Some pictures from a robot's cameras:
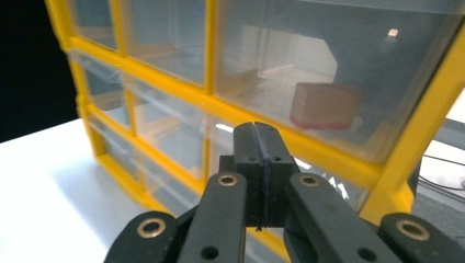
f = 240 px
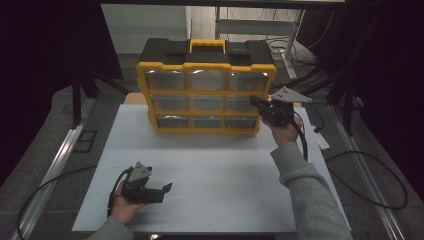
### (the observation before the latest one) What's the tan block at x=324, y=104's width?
2.4 centimetres.

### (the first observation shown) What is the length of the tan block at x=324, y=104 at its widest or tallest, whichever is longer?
3.4 centimetres.

